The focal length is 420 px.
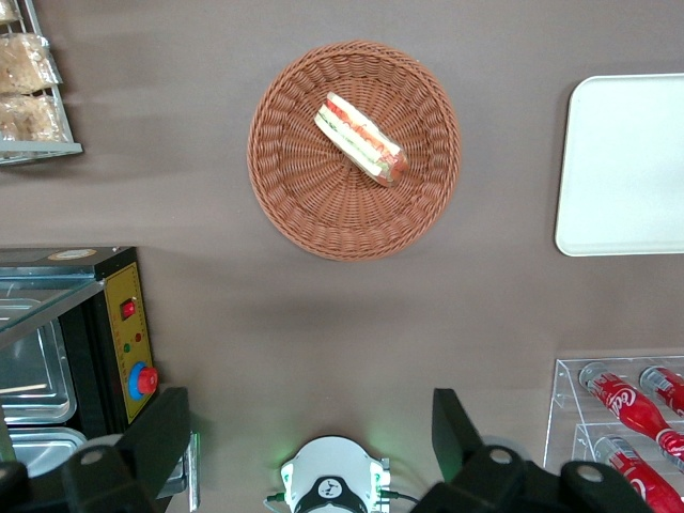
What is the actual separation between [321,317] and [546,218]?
1.296 feet

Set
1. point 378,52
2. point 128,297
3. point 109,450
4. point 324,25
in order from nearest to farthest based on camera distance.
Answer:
point 109,450, point 378,52, point 324,25, point 128,297

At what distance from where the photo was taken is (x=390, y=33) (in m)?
0.580

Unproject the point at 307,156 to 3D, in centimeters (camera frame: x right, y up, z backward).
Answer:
(-5.6, 15.6, -61.3)

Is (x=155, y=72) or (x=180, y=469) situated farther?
(x=180, y=469)

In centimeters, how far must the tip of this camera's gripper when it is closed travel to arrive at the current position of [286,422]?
64.0

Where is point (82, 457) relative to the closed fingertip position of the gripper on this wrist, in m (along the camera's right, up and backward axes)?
(-0.053, 0.003, 0.061)

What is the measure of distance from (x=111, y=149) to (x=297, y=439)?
58.0cm

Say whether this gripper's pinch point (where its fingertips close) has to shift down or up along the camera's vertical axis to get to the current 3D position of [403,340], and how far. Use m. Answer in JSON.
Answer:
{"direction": "down", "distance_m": 0.081}

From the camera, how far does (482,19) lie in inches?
22.63

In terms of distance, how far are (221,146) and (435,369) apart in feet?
1.661

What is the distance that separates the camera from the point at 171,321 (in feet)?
2.284

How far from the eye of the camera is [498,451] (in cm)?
10.5

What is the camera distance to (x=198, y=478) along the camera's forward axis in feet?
2.484

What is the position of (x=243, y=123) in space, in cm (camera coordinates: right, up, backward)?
(-15.1, 20.5, -61.2)

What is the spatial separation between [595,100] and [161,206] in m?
0.670

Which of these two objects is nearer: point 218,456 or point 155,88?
point 155,88

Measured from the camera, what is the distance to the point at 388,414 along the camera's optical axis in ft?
2.445

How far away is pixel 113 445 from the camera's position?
0.112m

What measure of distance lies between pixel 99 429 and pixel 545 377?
0.720 m

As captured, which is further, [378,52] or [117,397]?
[117,397]

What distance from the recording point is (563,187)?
0.633 m

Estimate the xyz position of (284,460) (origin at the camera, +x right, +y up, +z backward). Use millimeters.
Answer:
(-113, -372, -775)

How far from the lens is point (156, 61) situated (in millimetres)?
589

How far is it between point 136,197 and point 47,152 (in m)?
0.124

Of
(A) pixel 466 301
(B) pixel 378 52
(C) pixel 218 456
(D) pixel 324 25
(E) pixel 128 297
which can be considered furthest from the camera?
(C) pixel 218 456

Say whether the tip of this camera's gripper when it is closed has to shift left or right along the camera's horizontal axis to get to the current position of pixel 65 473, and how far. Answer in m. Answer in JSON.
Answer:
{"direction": "left", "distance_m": 0.055}
